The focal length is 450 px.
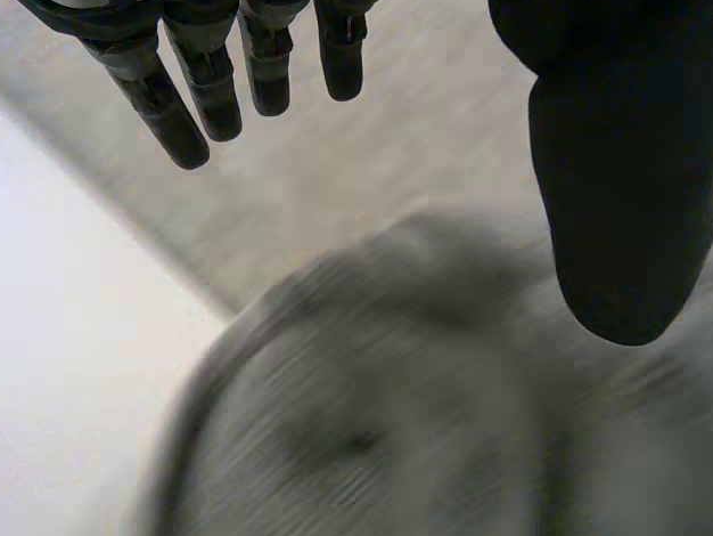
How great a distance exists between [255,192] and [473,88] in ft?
0.833

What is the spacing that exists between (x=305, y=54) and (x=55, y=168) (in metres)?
0.286

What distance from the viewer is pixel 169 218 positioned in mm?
489

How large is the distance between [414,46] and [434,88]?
46mm

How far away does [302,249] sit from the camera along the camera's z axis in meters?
0.498

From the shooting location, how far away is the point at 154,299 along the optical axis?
470mm

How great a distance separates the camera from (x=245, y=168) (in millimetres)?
478

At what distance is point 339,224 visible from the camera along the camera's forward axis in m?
0.493

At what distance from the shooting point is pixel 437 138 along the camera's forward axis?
47.5 cm

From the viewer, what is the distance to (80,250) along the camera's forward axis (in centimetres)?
46.4

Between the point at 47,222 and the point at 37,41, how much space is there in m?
0.180

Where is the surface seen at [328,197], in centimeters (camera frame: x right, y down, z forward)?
(-3.0, -7.6, 48.7)

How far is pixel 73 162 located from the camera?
1.558 ft

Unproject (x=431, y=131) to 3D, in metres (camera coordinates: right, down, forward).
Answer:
(0.079, -0.144, 0.473)

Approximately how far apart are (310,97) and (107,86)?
0.208 m

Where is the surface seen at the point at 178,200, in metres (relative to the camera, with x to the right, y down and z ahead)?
(-0.194, -0.074, 0.485)

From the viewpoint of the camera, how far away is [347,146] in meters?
0.475

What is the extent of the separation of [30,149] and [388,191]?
37.3 cm
